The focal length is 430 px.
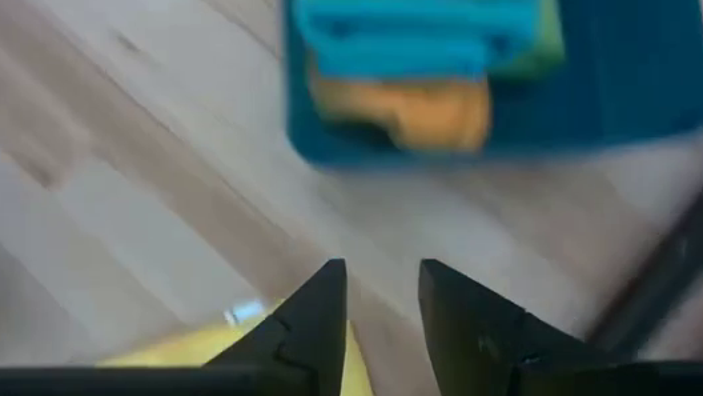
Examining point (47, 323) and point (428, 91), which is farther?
point (47, 323)

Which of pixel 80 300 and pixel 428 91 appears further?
pixel 80 300

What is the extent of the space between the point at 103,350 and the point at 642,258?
315mm

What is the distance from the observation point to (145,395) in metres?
0.034

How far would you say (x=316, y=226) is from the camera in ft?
0.830

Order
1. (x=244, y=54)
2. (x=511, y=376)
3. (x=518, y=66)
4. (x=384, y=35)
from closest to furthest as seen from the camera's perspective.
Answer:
1. (x=511, y=376)
2. (x=384, y=35)
3. (x=518, y=66)
4. (x=244, y=54)

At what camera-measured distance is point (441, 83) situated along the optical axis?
0.683ft

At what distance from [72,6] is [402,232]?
0.259 metres

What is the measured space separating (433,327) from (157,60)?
25.3 cm

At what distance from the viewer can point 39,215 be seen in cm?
26.2

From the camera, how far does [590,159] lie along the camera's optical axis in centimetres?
25.1

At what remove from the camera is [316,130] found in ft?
0.830

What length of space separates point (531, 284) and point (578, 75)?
12.5 centimetres

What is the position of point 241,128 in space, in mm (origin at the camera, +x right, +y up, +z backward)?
(-67, 42, -262)

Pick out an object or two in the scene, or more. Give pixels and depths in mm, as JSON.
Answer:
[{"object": "bin", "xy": [631, 66], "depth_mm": 243}]

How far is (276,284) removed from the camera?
25.0 centimetres

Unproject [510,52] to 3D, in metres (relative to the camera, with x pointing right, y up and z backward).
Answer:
(0.074, 0.067, -0.202)

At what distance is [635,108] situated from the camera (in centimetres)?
24.2
